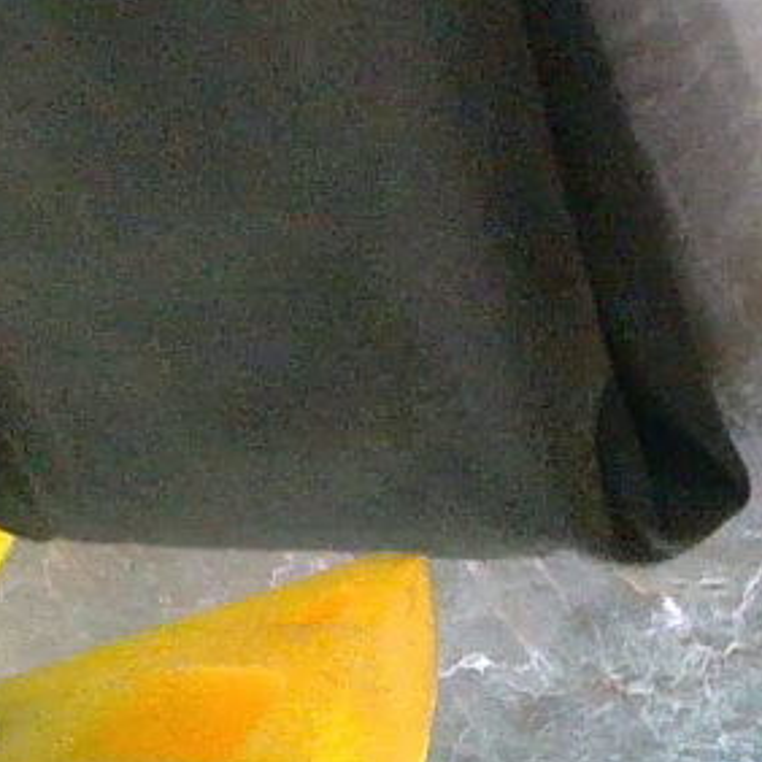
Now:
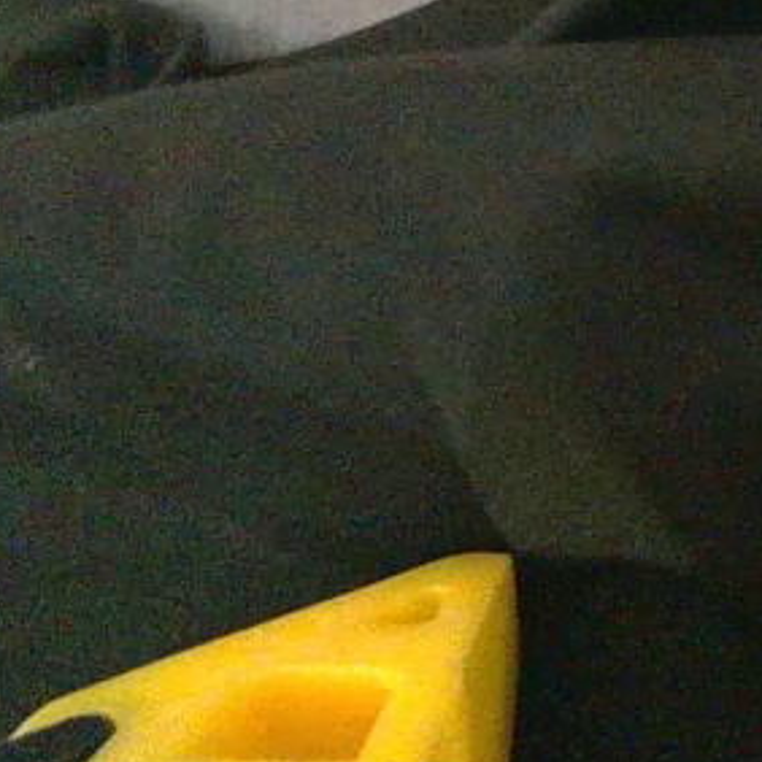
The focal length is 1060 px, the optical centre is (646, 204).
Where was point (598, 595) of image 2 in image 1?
moved
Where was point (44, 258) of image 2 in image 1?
out of view
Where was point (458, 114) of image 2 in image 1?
moved
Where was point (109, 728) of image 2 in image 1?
on the gripper
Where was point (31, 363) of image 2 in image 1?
out of view
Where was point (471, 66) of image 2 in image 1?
moved
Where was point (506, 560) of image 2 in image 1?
on the gripper
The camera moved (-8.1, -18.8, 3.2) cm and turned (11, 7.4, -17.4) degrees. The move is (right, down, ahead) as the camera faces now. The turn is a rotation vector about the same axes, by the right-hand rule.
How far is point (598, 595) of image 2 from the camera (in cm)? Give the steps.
Same point in image 1: it moved, so can't triangulate
Depth by eye ≈ 8.8 cm
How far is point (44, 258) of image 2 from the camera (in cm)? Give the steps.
Same point in image 1: out of view, so can't triangulate
Depth by eye ≈ 10.2 cm
